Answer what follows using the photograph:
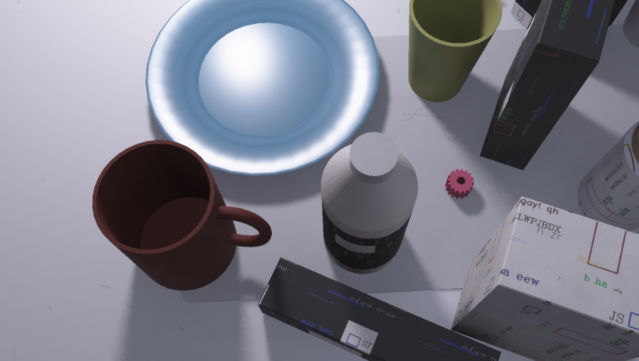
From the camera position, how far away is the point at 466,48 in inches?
19.70

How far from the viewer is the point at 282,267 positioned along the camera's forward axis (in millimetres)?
505

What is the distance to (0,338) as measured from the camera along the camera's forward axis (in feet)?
1.72

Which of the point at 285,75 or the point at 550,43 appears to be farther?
the point at 285,75

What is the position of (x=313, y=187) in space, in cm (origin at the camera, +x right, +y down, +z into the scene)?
(-0.6, 0.6, 56.9)

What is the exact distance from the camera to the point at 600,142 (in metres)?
0.58

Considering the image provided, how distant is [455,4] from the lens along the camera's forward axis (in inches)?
21.78

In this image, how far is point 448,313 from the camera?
20.69 inches

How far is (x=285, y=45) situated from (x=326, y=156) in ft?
0.44

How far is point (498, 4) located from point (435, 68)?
7.0 centimetres

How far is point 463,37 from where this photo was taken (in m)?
0.58

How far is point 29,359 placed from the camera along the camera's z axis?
518 millimetres

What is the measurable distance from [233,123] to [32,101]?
0.20 meters

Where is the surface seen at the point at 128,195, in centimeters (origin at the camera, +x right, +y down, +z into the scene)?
(-15.1, 1.2, 50.2)

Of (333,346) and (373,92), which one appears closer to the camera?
(333,346)

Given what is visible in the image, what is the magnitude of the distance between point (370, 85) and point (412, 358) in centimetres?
24.9

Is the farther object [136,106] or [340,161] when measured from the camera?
[136,106]
